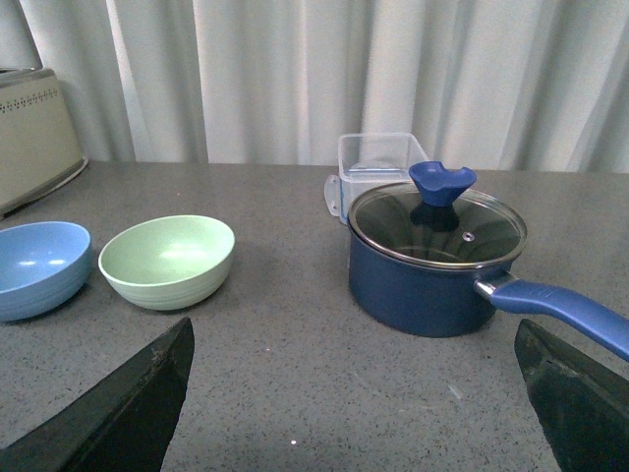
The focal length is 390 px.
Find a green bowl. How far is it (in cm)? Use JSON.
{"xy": [167, 263], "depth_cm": 45.7}
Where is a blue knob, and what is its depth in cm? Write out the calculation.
Pixel: (439, 186)
Edges: (415, 183), (473, 183)
Size in pixels = 473 − 415 = 58 px
Physical size ≈ 5.1 cm
Depth = focal length × physical size ÷ size in pixels = 390 × 5.1 ÷ 58 = 34.3 cm
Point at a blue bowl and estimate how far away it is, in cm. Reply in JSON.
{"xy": [44, 256], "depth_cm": 45.0}
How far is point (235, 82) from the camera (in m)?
0.706
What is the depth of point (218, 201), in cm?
63.7
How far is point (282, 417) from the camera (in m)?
0.300
